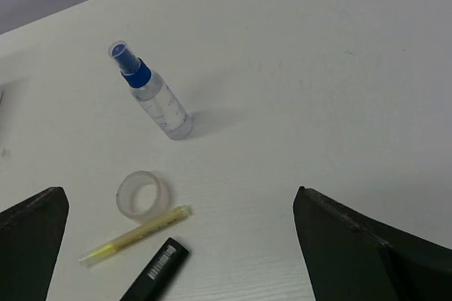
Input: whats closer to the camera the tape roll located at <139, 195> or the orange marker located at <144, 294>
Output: the orange marker
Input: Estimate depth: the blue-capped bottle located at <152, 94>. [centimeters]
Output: 34.2 centimeters
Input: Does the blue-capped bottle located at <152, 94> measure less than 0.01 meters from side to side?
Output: no
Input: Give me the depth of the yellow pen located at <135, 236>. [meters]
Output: 0.364 meters
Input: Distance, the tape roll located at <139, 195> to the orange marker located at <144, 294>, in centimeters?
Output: 10.1 centimeters
